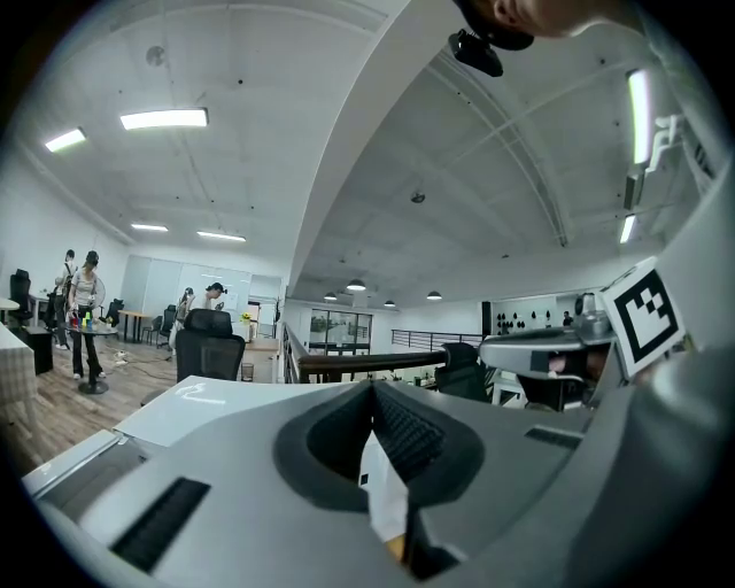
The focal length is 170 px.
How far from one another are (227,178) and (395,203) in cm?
319.2

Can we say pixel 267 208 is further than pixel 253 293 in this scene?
No

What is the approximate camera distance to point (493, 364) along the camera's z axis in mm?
143

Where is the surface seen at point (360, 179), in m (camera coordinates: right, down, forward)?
(-0.112, -1.806, 2.445)

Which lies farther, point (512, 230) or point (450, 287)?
point (450, 287)

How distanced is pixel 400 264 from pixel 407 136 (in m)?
3.70

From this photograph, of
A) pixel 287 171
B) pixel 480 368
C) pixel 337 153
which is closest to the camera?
pixel 337 153

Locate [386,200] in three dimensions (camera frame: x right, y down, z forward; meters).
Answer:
(0.343, -1.667, 2.852)

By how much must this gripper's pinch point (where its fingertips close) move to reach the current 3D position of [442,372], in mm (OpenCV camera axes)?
(439, 414, 819)

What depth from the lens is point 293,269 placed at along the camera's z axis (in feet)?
10.23

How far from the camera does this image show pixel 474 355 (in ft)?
3.49

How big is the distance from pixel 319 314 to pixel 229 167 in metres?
5.41

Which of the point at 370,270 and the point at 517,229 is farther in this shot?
the point at 370,270

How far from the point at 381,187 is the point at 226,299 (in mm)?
4428

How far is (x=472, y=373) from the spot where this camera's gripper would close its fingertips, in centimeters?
127.6

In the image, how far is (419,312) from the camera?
269.48 inches

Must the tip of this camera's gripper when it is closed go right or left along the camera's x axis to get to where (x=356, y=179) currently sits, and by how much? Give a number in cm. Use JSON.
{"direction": "left", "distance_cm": 17.5}

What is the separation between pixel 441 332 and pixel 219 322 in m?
6.52

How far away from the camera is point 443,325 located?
6.11m

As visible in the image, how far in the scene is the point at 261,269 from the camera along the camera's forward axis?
14.026 feet

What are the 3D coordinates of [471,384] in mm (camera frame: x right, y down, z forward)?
(692, 601, 975)

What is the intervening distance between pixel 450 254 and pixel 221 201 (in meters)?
5.87

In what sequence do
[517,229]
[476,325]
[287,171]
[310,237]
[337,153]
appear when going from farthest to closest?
[476,325], [517,229], [287,171], [310,237], [337,153]

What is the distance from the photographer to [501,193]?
2268mm

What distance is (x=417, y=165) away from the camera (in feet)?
6.93

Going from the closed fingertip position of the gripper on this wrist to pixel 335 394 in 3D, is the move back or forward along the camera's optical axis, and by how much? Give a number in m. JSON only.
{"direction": "back", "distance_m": 0.022}

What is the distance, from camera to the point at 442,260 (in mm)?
4841
